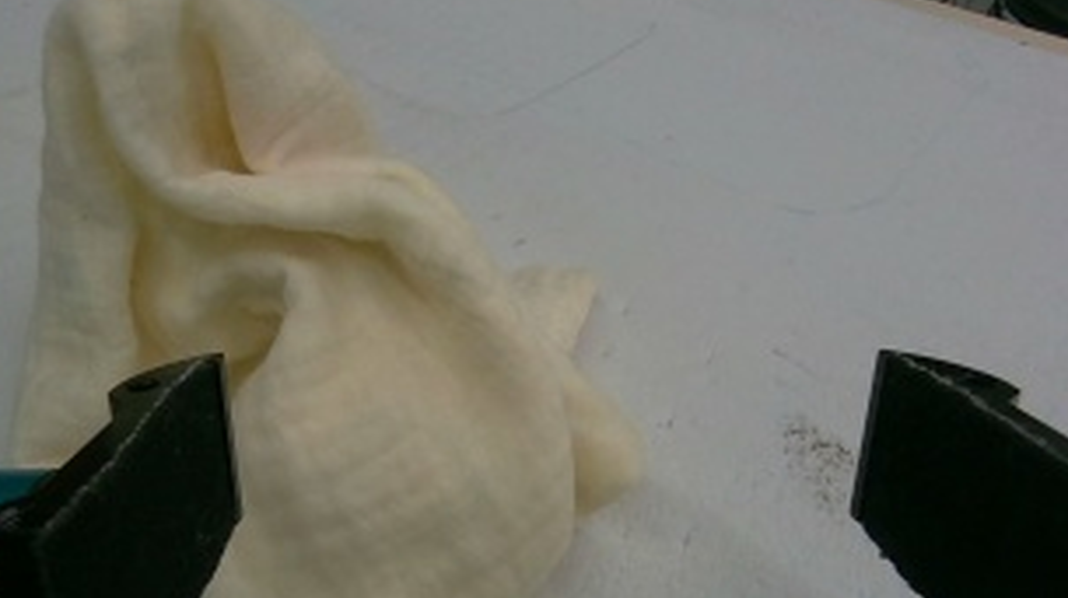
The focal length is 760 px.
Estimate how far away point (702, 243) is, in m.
0.25
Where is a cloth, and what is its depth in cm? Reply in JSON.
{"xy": [250, 243], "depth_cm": 14.6}
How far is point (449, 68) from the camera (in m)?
0.32
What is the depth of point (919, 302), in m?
0.23
